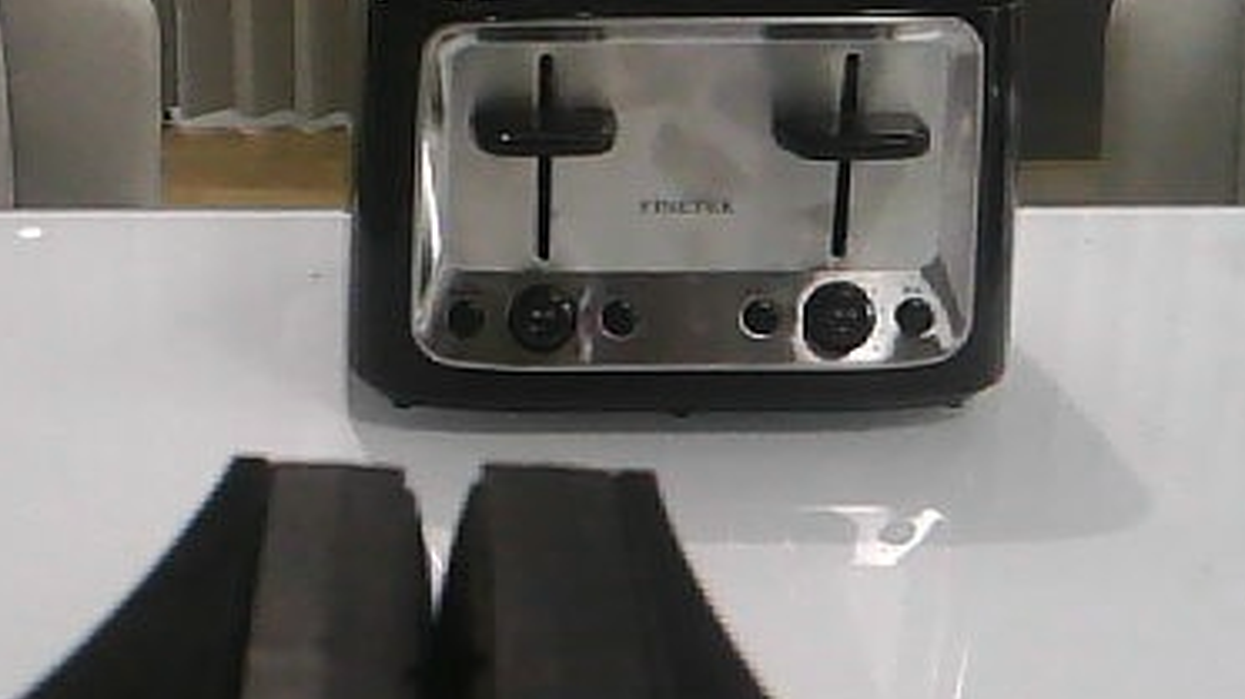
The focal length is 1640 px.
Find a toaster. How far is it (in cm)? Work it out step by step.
Pixel: (684, 165)
Opposite edges: (356, 163), (1012, 163)
Apparent size = 1012 - 356 = 656 px
Real size: about 25.0 cm
Distance = focal length * real size / apparent size = 1640 * 25.0 / 656 = 62.5 cm
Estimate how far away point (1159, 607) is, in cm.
52.5
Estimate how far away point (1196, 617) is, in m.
0.518
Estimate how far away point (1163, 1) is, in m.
1.637
